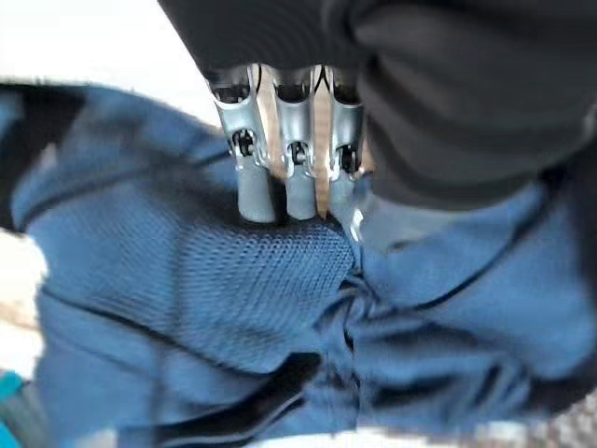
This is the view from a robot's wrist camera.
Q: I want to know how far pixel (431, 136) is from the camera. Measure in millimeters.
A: About 62mm.
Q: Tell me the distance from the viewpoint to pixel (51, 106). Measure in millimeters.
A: About 160mm.
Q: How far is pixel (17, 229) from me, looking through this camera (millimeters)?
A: About 163mm.
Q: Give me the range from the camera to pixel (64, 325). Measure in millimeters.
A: About 137mm.
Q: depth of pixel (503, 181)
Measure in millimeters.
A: About 73mm.
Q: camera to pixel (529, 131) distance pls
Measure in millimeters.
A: About 57mm.
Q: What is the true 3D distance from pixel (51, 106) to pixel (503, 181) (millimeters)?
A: About 215mm.
